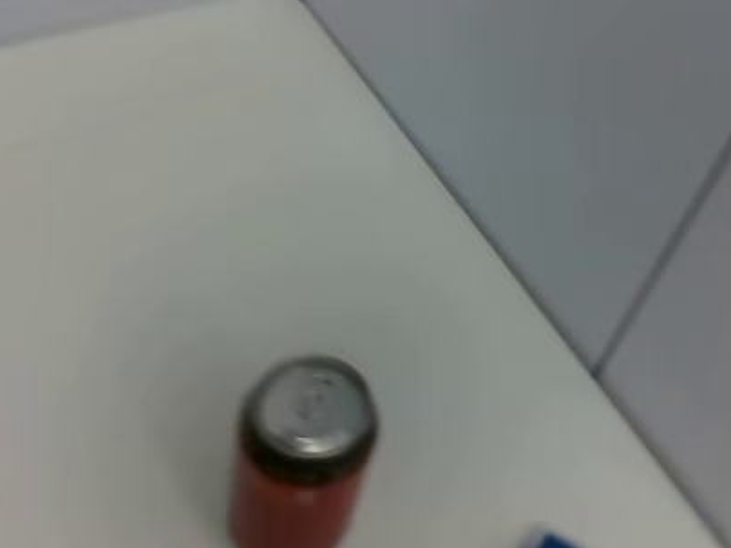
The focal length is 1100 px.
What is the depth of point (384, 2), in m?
0.758
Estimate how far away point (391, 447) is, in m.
0.614
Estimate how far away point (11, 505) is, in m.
0.545
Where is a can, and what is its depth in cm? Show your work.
Location: (306, 427)
Endpoints: (237, 442), (361, 482)
Size in the image = √((361 − 237)² + (482 − 442)²) = 130 px
True size ≈ 6.1 cm
Depth = focal length × true size ÷ size in the image = 1100 × 6.1 ÷ 130 = 51.6 cm
